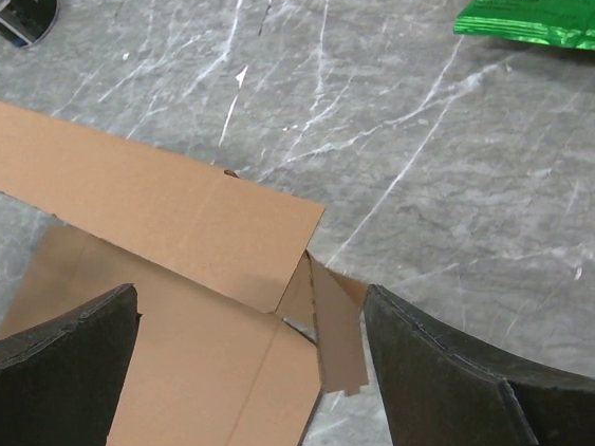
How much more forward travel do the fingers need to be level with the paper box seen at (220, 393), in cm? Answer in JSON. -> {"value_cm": 5.6}
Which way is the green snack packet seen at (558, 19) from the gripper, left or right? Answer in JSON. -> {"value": "right"}
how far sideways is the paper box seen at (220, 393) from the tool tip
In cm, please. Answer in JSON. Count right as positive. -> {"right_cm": -3.6}
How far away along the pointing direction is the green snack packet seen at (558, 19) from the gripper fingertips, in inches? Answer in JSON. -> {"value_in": 9.3}
